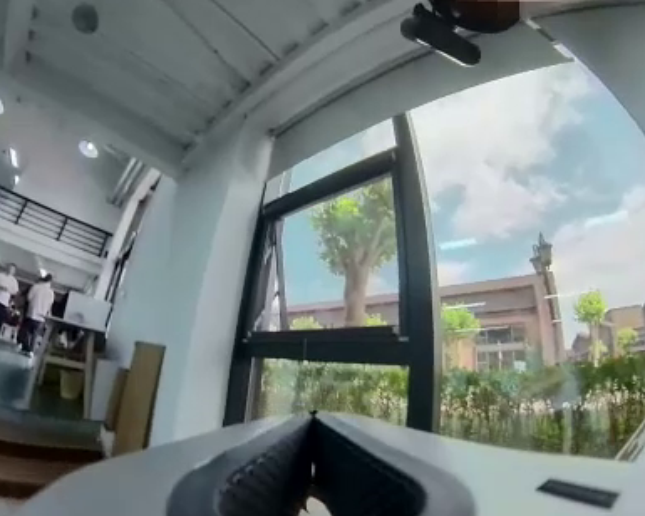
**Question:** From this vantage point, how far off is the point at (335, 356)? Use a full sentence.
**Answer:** The point at (335, 356) lies at roughly 88.8 centimetres from the camera.

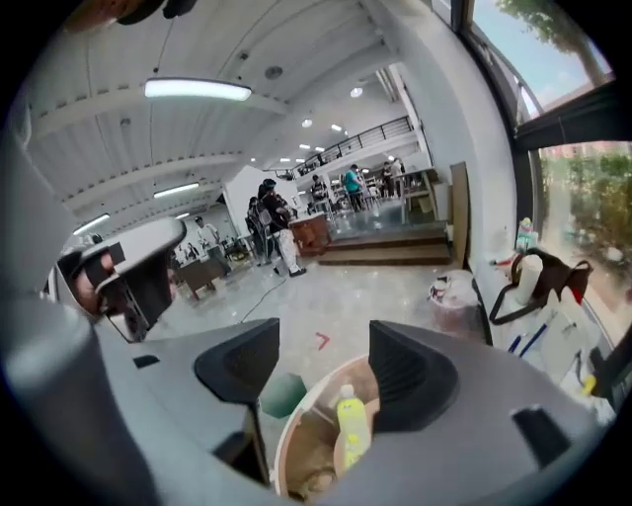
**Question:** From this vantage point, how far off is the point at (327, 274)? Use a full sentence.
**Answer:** The point at (327, 274) lies at roughly 202.9 centimetres from the camera.

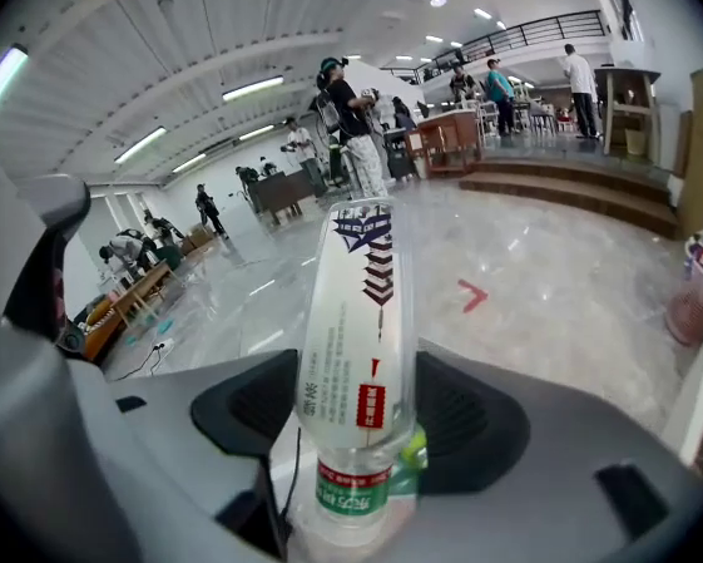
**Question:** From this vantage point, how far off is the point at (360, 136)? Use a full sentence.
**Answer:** The point at (360, 136) lies at roughly 137.6 centimetres from the camera.

